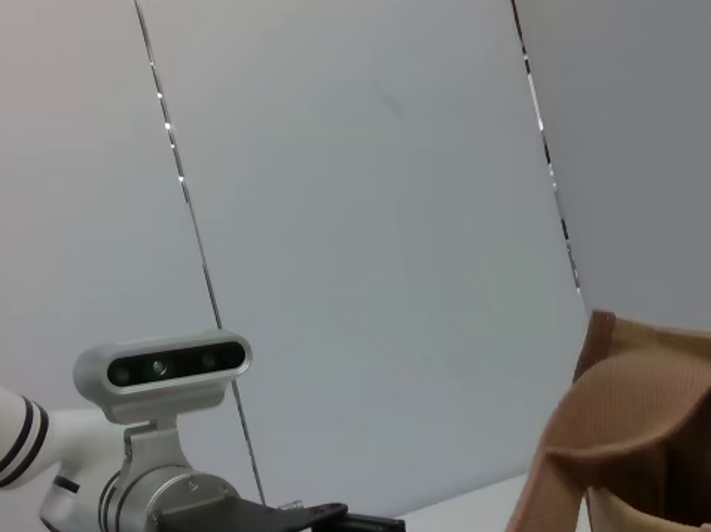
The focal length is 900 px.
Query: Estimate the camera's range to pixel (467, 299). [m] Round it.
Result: Roughly 0.98 m from the viewpoint.
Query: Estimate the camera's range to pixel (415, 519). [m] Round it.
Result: Roughly 0.93 m from the viewpoint.
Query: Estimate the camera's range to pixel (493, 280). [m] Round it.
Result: Roughly 0.99 m from the viewpoint.
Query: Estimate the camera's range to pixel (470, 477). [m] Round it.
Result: Roughly 0.97 m from the viewpoint.
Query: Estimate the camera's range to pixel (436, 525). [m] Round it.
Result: Roughly 0.90 m from the viewpoint.
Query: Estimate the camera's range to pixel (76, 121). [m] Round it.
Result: Roughly 0.86 m from the viewpoint.
